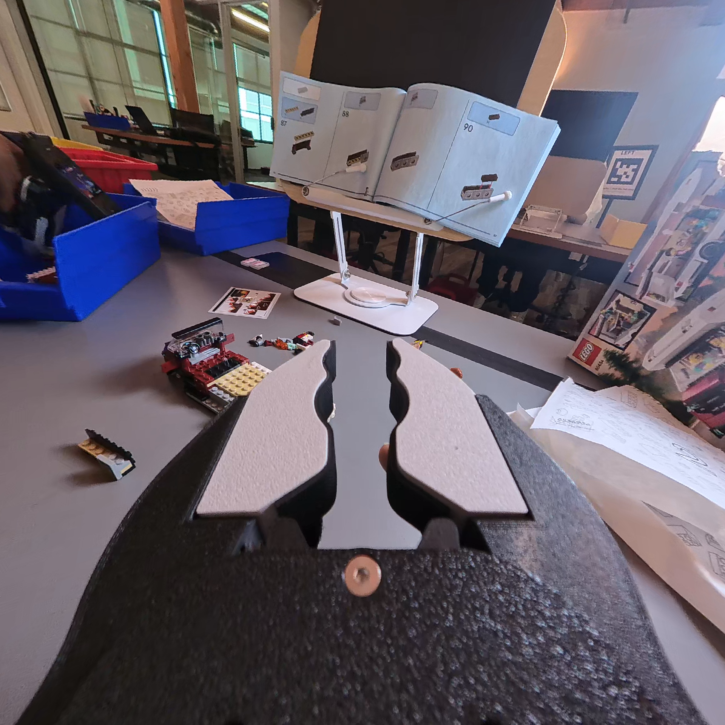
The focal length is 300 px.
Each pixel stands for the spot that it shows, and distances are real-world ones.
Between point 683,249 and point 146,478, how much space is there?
559mm

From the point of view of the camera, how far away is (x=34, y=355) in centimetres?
31.9

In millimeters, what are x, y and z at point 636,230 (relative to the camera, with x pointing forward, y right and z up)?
(1306, 1175, 567)

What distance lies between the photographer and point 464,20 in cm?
33.5

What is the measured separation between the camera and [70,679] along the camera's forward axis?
4.2 cm

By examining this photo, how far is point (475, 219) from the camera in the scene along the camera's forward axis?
36.2cm

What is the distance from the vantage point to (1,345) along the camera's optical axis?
12.76 inches

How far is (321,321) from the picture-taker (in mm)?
459

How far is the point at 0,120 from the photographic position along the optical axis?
4.852m

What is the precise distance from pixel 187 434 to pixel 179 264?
1.446ft

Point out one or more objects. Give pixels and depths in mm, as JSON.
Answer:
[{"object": "open booklet", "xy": [412, 157], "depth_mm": 356}, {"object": "grey table", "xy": [78, 372], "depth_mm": 305}, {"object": "white stand", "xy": [369, 302], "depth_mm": 515}, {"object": "partly built red car", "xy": [208, 361], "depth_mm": 308}, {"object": "printed sheet", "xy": [180, 200], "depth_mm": 679}]

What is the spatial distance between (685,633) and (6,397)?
0.538 m

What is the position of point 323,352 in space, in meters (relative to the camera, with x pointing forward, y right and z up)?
(0.115, -0.015, 0.004)

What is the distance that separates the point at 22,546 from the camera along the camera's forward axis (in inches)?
7.12

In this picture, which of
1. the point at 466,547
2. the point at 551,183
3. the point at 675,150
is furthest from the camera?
the point at 675,150

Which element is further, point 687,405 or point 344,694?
point 687,405

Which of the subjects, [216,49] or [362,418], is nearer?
[362,418]

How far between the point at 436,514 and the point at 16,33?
27.680ft
